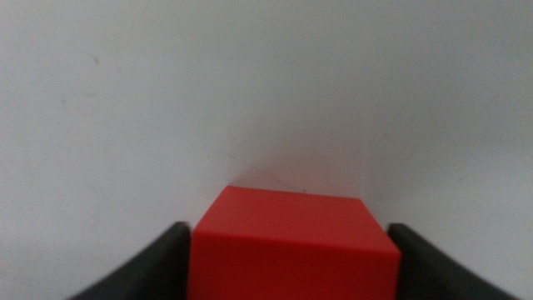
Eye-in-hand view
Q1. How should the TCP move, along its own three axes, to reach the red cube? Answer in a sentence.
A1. The displacement from the fingertips to the red cube in the end-effector frame is 0.1 cm right, 1.7 cm up and 2.1 cm back.

